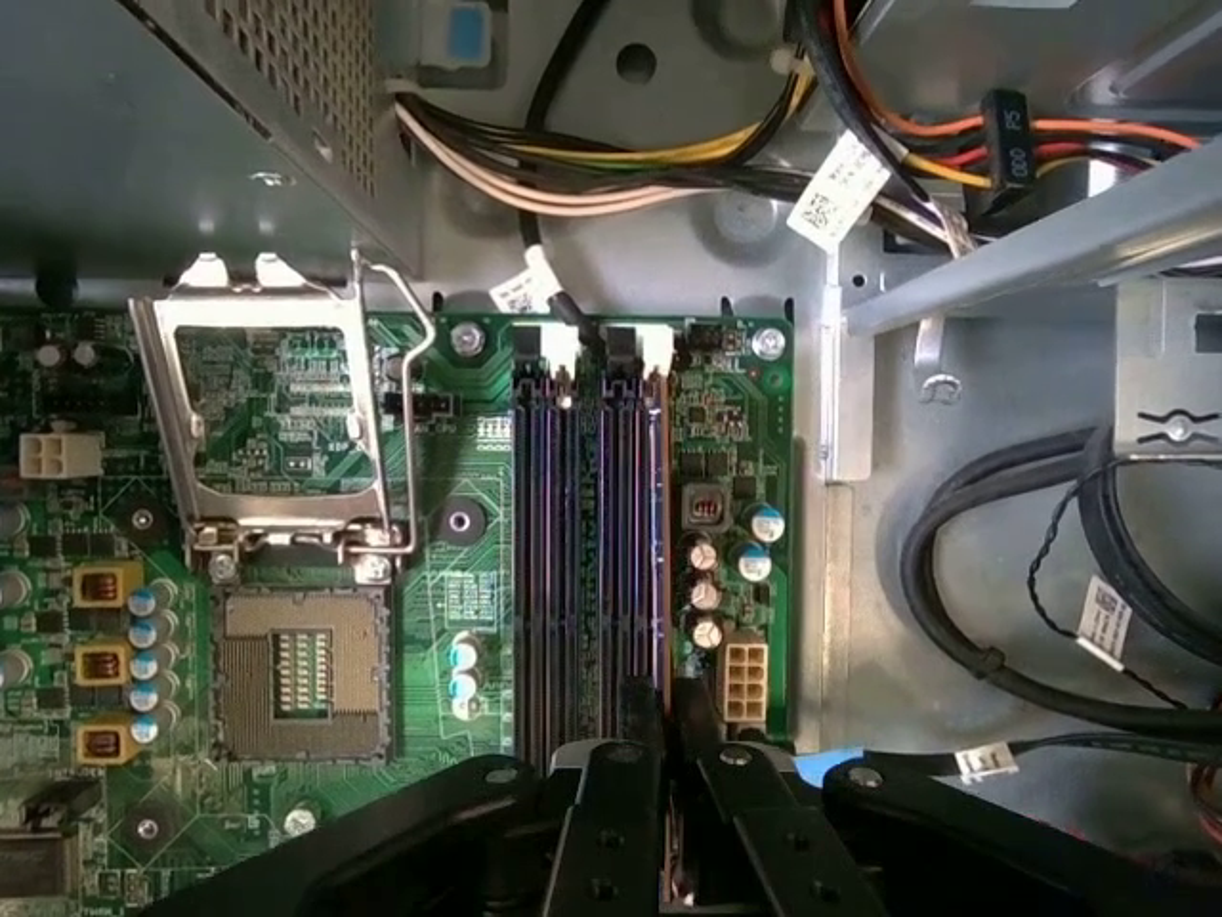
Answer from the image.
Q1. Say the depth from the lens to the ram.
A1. Around 16.9 centimetres

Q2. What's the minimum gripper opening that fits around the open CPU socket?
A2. Around 4.0 centimetres

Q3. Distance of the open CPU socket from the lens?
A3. Around 17.9 centimetres

